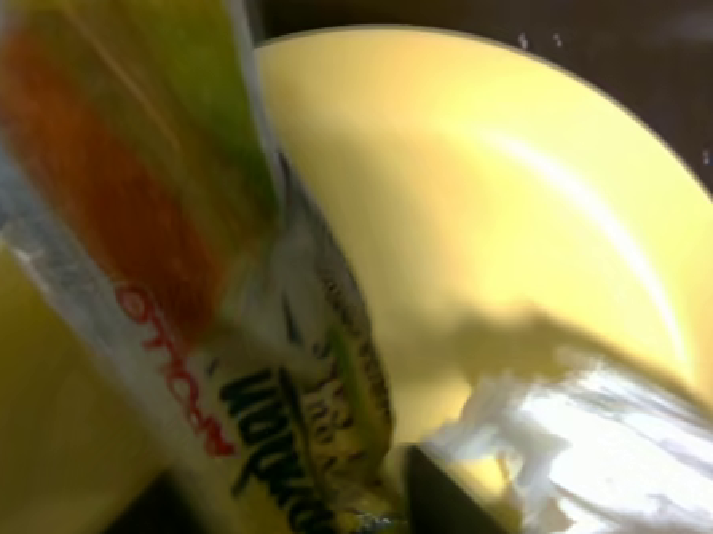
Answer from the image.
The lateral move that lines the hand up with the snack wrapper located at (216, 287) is 0.011 m left.
